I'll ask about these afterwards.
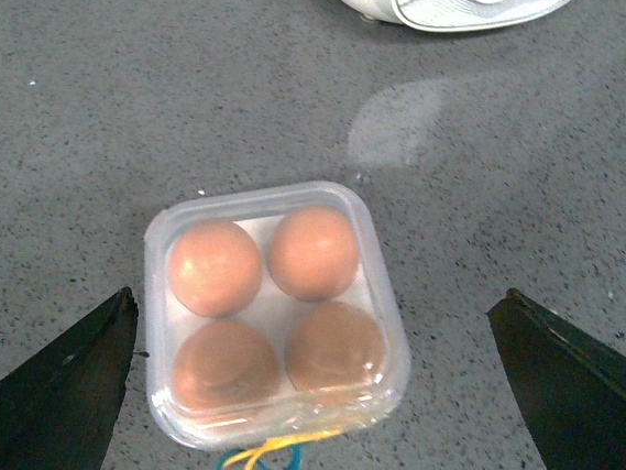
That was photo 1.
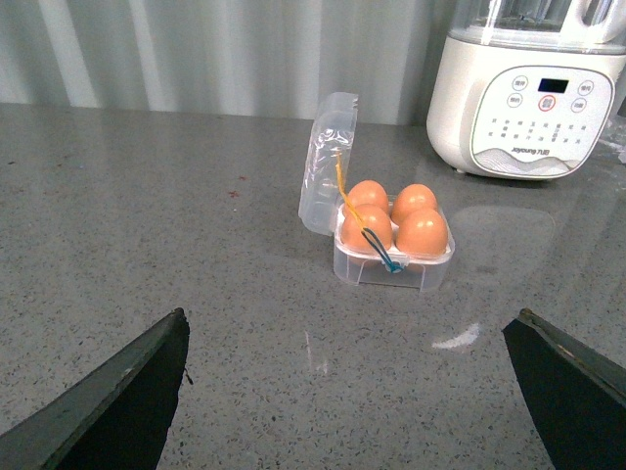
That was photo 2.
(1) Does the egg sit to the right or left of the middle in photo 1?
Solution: left
